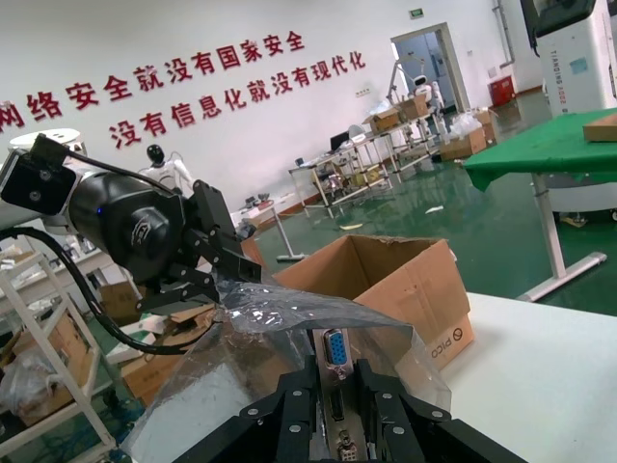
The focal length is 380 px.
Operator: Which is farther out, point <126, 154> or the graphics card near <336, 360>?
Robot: point <126, 154>
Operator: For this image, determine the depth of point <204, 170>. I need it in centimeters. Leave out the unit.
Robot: 493
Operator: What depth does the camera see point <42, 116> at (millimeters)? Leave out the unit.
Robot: 4095
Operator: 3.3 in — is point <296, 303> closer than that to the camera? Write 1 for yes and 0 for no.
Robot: 0
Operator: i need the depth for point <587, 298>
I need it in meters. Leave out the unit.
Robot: 1.64
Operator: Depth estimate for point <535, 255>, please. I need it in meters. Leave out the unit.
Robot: 2.15
